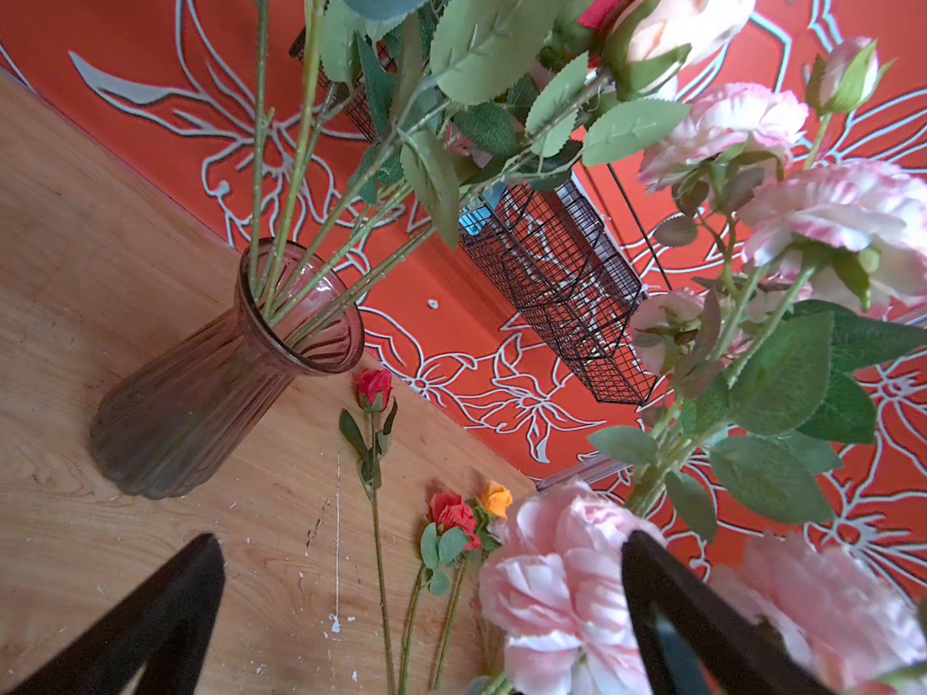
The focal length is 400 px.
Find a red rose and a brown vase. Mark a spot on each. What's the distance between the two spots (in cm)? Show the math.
Red rose: pixel (375, 380), depth ~ 58.1 cm
Brown vase: pixel (180, 412), depth ~ 27.7 cm
Gap in the image plane ~ 10.4 cm
Depth gap = 58.1 - 27.7 = 30.4 cm
Distance = sqrt(gap in the image plane**2 + depth gap**2) = sqrt(10.4**2 + 30.4**2) = 32.1 cm
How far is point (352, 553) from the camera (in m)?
0.451
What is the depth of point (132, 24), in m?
0.424
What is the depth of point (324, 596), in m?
0.401
